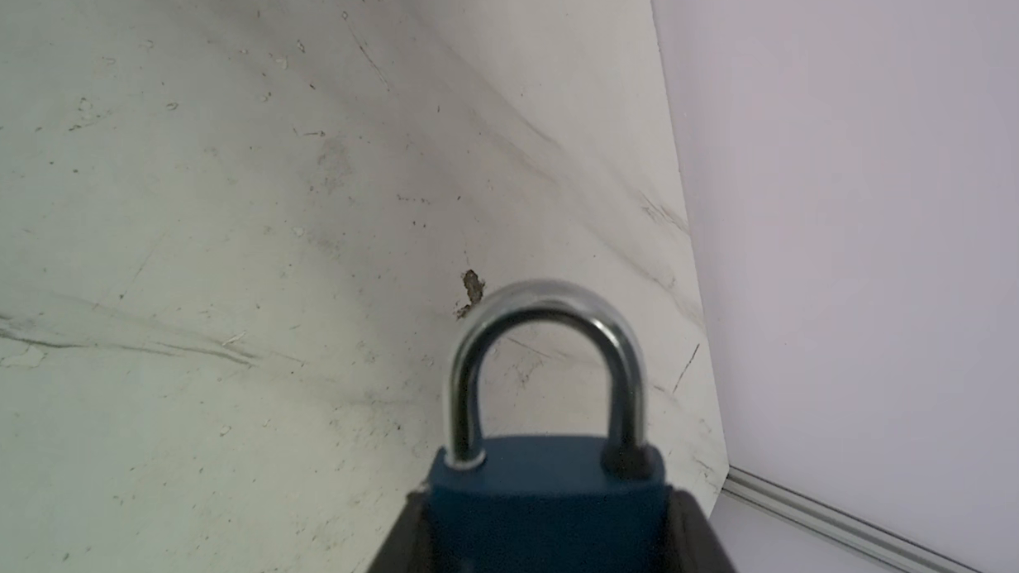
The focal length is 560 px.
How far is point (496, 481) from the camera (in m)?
0.087
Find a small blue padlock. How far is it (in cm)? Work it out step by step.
Position in the image: (547, 510)
Edge pixels: (429, 489), (666, 489)
Size in pixels = 666 - 429 = 237 px
Physical size ≈ 3.6 cm
Depth = focal length × physical size / size in pixels = 560 × 3.6 / 237 = 8.5 cm
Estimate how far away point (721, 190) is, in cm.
57.0
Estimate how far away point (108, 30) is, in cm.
19.2
